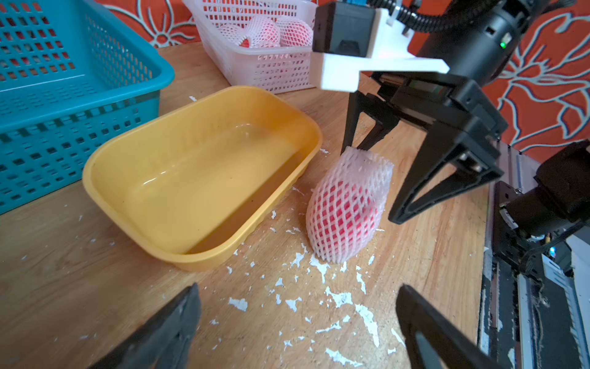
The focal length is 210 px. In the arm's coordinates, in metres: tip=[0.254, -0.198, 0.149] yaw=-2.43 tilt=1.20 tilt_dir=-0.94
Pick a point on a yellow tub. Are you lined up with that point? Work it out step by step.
Yellow tub: pixel (191, 179)
Where the gripper would land if lowered straight down: (268, 334)
Error right in the picture ≈ -0.117 m
Error up in the picture ≈ 0.152 m
Picture right, in the arm's axes = (cos(yaw), sin(yaw)) = (cos(-2.43), sin(-2.43)) = (-0.757, -0.653)
Picture up, in the arm's axes = (-sin(yaw), cos(yaw)) = (0.653, -0.757)
Move = error right * picture right + error up * picture up = -0.117 * (-0.757, -0.653) + 0.152 * (0.653, -0.757) = (0.188, -0.039) m
Goal = tip + move = (0.254, -0.198) + (0.188, -0.039) = (0.442, -0.237) m
Length of the move = sqrt(0.188^2 + (-0.039)^2) = 0.192 m
Lined up (within 0.02 m)? 0.192 >= 0.02, so no
